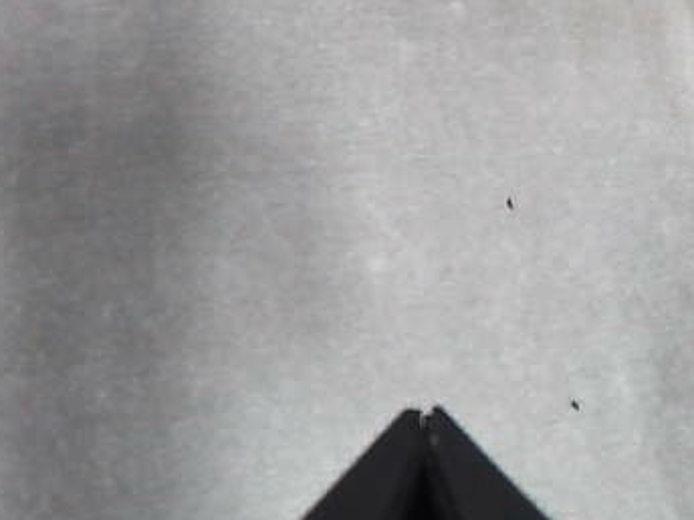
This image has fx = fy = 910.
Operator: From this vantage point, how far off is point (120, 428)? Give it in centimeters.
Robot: 27.0 centimetres
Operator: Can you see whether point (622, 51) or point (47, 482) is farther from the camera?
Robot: point (622, 51)
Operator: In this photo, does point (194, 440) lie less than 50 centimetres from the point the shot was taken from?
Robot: yes
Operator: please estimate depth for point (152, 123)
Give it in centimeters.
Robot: 29.6 centimetres
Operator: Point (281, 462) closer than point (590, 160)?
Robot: yes
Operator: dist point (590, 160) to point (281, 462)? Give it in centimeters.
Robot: 15.6 centimetres
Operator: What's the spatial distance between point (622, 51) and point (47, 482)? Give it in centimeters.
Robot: 25.1 centimetres
